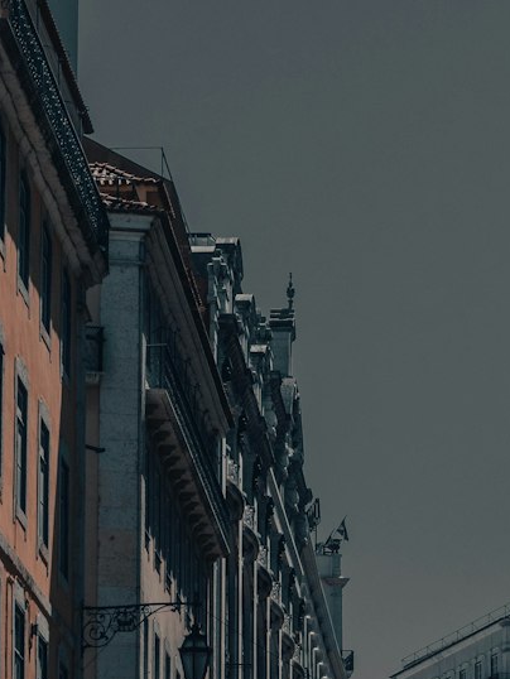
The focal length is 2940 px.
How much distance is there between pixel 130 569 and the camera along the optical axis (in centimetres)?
5511

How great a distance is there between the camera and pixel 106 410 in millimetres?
56182

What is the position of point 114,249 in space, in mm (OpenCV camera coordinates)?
(-2739, -1757, 57251)

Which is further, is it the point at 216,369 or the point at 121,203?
the point at 216,369

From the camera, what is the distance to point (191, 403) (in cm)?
6603

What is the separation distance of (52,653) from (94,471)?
24.3 feet

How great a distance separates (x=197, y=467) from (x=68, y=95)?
542 inches

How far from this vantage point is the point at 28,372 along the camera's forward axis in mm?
46476

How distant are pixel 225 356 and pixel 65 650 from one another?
92.1 feet

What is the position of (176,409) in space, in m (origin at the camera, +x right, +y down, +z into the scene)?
(-1.58, 1.40, 59.00)

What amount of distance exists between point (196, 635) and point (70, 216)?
7.57m

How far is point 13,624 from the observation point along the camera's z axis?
4429 cm

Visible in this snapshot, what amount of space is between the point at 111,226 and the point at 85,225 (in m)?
5.60

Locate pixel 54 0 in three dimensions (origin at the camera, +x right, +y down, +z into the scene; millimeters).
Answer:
(-3643, -6171, 53479)

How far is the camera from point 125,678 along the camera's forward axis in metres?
55.2

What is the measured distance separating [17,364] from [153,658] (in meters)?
13.9

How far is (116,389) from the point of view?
5643 cm

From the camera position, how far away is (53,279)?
5023cm

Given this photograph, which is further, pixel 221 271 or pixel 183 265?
pixel 221 271

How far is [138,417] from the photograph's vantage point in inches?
2210
